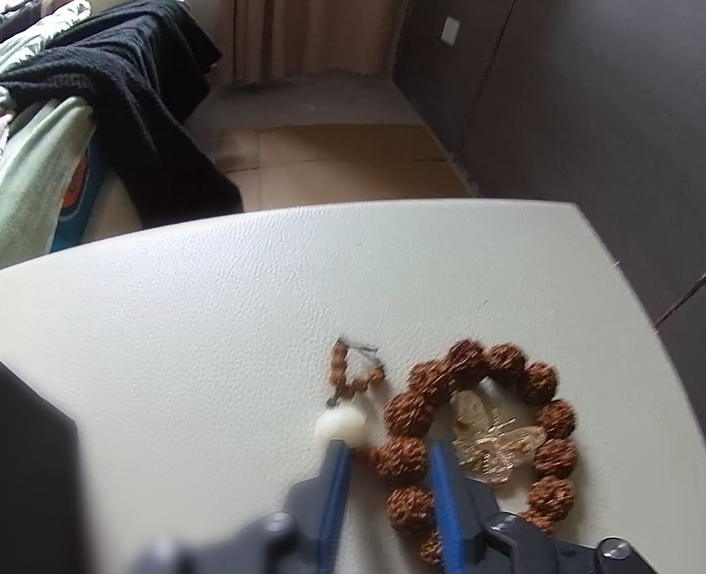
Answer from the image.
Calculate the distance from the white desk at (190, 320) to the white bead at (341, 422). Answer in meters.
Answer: 0.083
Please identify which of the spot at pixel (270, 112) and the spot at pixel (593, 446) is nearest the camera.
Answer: spot at pixel (593, 446)
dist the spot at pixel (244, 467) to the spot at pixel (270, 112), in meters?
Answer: 1.279
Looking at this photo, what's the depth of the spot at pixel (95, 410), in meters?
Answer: 0.126
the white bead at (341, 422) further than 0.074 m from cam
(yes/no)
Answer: yes
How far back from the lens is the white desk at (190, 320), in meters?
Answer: 0.157
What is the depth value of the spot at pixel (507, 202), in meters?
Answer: 0.229
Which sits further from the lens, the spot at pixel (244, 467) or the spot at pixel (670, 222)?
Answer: spot at pixel (670, 222)
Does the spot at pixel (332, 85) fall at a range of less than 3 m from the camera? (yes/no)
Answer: yes
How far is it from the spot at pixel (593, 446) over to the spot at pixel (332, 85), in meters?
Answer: 1.516
